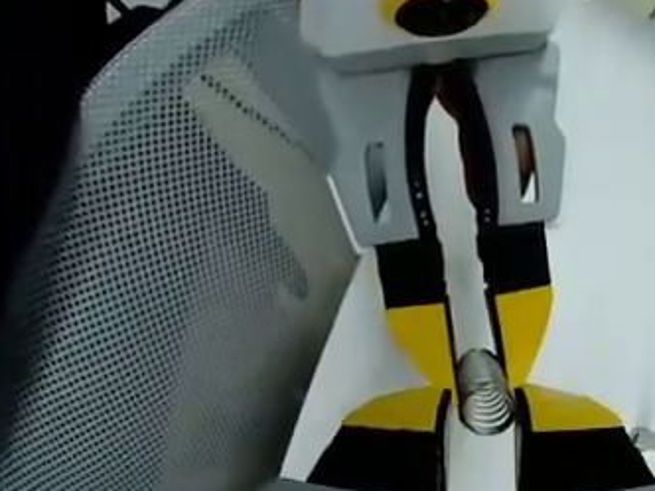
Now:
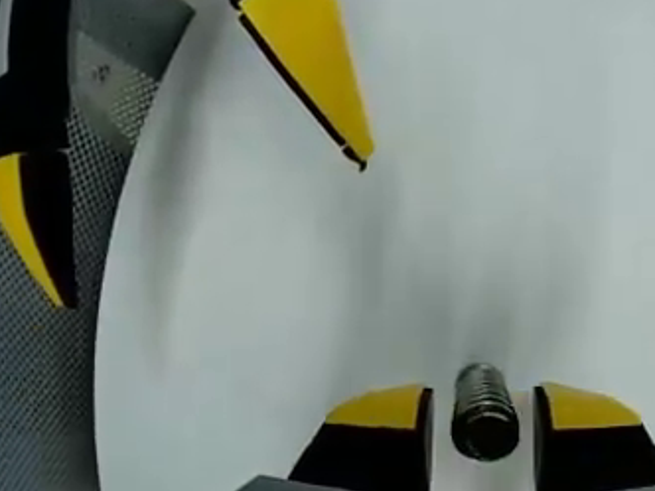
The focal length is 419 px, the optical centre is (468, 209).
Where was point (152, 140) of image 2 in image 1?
hidden
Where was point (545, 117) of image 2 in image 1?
[650, 290]
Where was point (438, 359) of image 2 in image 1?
hidden
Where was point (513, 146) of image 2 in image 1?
[634, 306]
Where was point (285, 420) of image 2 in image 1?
[491, 462]
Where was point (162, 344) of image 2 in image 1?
hidden
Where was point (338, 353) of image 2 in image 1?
hidden
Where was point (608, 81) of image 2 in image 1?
out of view
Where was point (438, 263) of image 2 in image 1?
[594, 369]
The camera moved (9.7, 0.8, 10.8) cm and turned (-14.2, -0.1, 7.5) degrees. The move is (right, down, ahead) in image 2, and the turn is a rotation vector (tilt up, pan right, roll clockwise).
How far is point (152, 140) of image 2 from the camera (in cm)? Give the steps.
In image 1: hidden, so can't triangulate
Estimated depth ≈ 15.7 cm
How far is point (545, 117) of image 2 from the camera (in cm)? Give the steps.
In image 1: (650, 290)
Lens distortion: too large to triangulate
Estimated depth ≈ 16.0 cm
